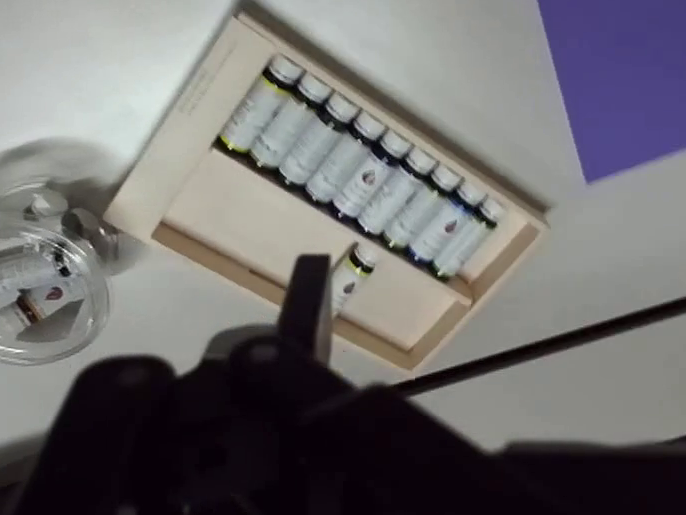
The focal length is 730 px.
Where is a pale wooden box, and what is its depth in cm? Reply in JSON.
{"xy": [193, 203], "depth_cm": 55.4}
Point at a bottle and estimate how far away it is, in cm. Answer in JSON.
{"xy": [268, 93], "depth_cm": 49.7}
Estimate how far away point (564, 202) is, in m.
0.59
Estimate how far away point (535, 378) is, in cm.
67.0
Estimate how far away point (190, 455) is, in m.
0.11
